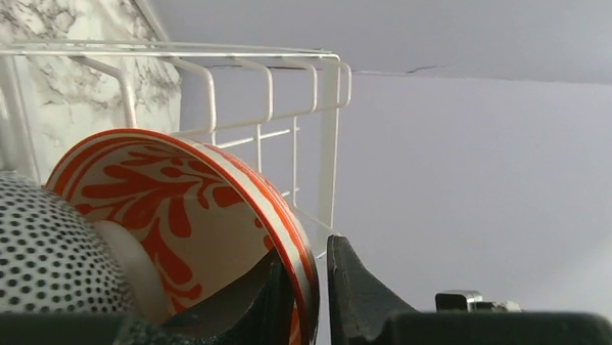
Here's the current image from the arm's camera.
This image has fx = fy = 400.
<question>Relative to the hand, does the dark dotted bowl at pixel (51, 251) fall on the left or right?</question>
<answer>For the dark dotted bowl at pixel (51, 251), it's left.</answer>
